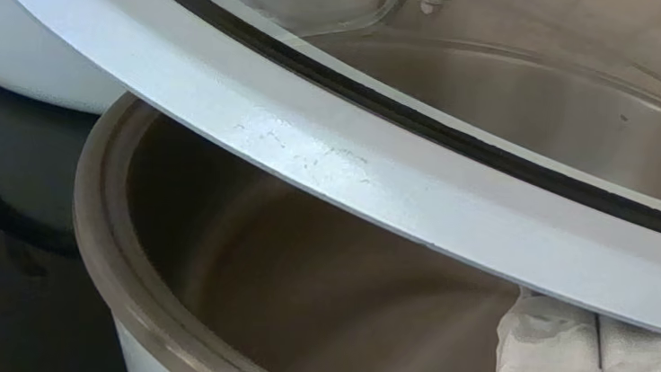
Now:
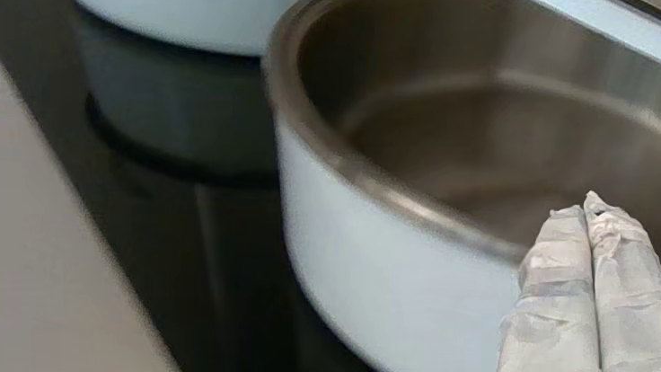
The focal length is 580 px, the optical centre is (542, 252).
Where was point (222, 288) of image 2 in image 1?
out of view
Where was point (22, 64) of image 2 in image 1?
out of view
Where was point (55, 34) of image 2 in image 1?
out of view
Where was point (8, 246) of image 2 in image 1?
out of view
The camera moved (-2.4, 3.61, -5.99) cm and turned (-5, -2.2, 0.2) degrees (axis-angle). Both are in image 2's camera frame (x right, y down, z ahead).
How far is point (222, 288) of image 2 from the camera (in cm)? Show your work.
Same point in image 1: out of view, so can't triangulate
Estimated depth: about 28.2 cm
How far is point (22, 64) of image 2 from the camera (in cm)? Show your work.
Same point in image 1: out of view, so can't triangulate
Estimated depth: about 39.0 cm
